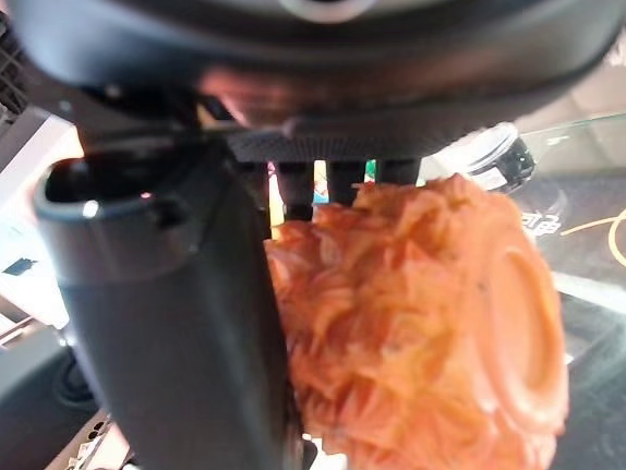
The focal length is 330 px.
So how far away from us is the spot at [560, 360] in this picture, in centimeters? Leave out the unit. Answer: 7.7
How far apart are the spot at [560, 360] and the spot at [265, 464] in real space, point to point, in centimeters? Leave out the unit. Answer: 7.1
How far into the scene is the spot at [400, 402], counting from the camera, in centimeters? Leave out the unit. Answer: 6.9
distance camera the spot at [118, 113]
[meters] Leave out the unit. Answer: 0.051
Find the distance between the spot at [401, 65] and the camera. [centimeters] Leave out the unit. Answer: 5.0
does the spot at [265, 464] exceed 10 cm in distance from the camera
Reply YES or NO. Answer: NO
